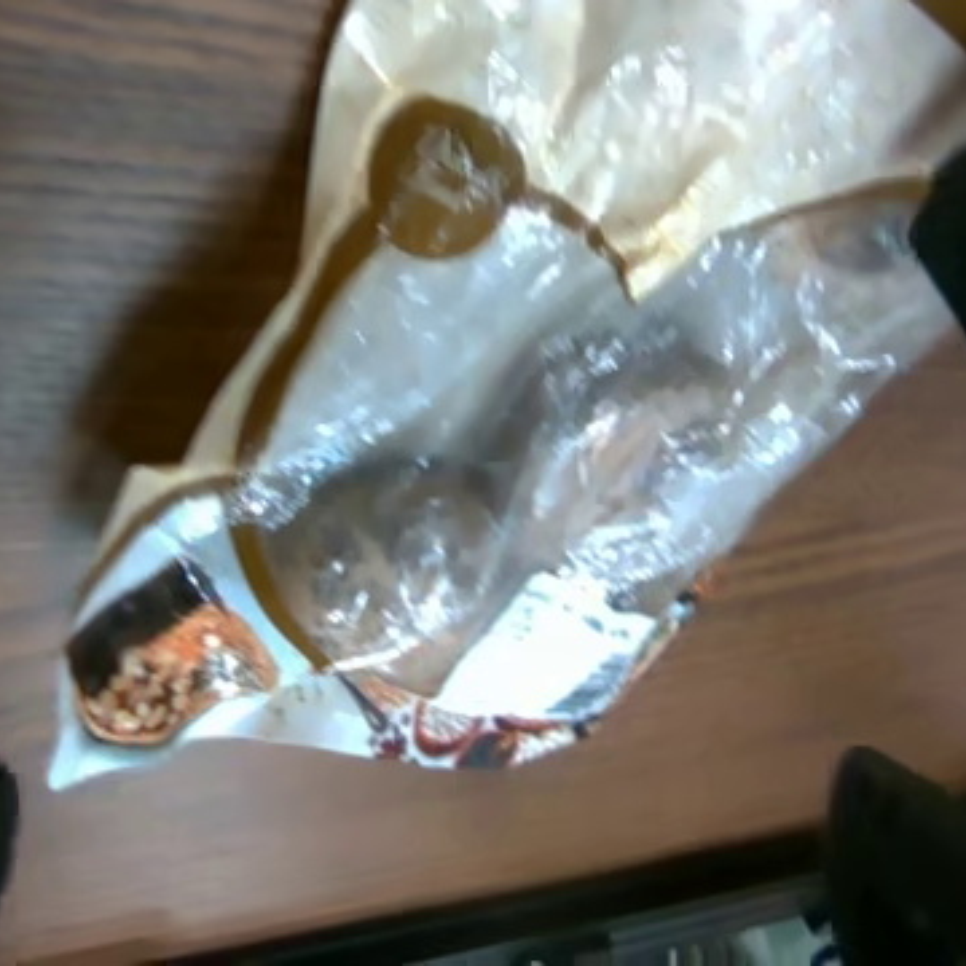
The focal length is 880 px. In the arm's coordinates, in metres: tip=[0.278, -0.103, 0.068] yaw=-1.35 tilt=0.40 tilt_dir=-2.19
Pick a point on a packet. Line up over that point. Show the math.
Packet: at (607, 307)
Going straight down, the gripper lands at: (302, 462)
Offset right in the picture ≈ 0.048 m
Offset up in the picture ≈ 0.019 m
Picture right, in the arm's axes = (cos(yaw), sin(yaw)) = (cos(-1.35), sin(-1.35)) = (0.219, -0.976)
Picture up, in the arm's axes = (-sin(yaw), cos(yaw)) = (0.976, 0.219)
Move = offset right · picture right + offset up · picture up = 0.048 · (0.219, -0.976) + 0.019 · (0.976, 0.219) = (0.029, -0.043) m
New position = tip + move = (0.278, -0.103) + (0.029, -0.043) = (0.307, -0.146) m
Length of the move = √(0.029² + (-0.043)²) = 0.052 m
Lined up already (within 0.02 m)? 0.052 ≥ 0.02, so no
